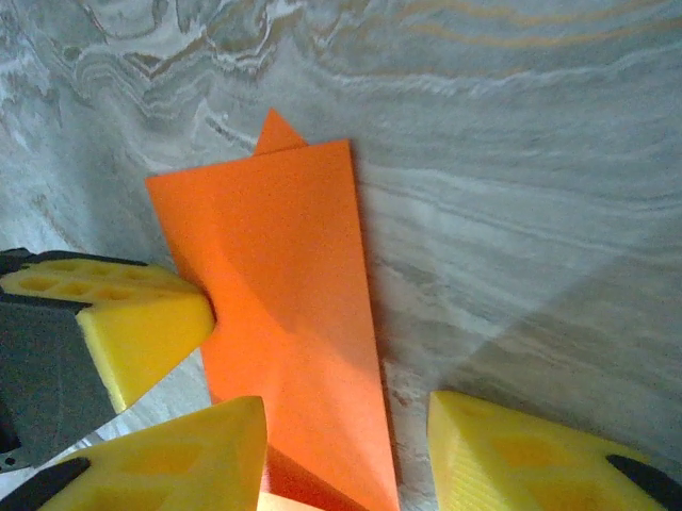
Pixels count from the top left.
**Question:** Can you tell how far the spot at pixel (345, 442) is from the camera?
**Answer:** That's 12.1 centimetres.

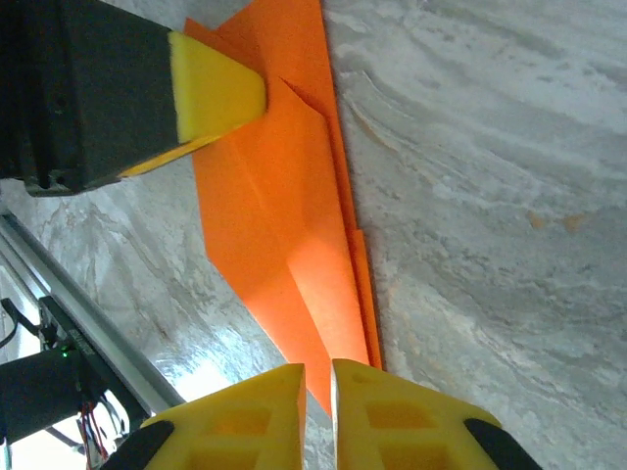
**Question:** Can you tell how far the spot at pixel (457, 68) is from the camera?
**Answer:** That's 10.4 centimetres.

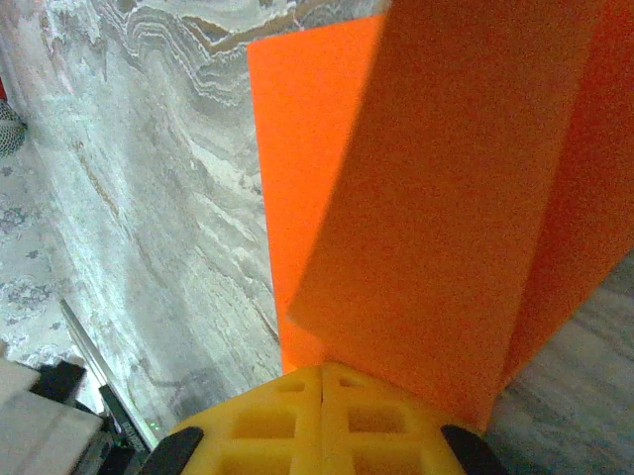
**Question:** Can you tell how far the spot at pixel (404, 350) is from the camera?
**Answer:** That's 7.2 centimetres.

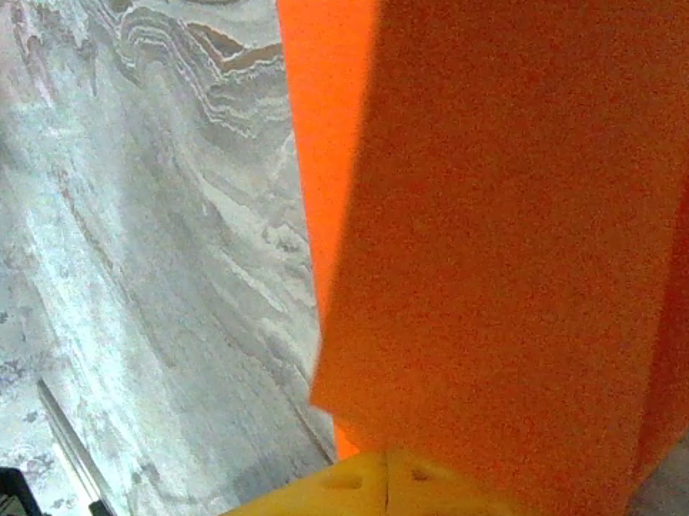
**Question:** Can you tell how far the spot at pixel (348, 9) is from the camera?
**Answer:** That's 7.1 centimetres.

